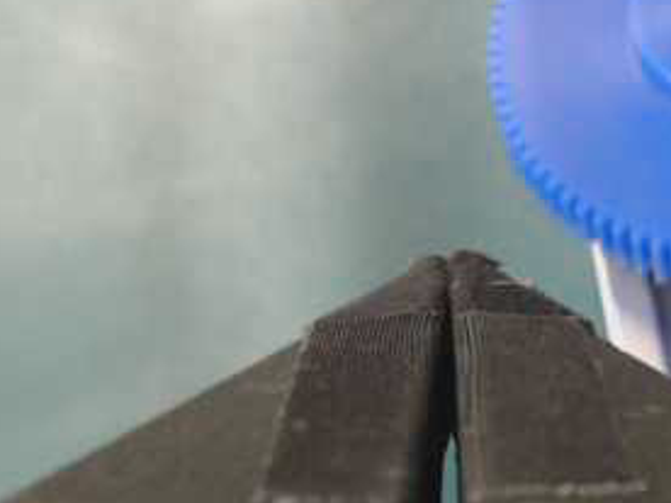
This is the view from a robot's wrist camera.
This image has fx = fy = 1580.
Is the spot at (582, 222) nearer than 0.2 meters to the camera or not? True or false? False.
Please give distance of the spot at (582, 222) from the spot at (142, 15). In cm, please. Somewhere around 17.3 centimeters.
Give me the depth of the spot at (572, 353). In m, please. Looks like 0.123 meters.
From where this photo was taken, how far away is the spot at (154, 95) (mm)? That's 438 millimeters.
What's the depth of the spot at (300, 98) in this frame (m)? Its depth is about 0.426 meters.
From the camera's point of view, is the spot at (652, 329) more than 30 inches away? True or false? False.
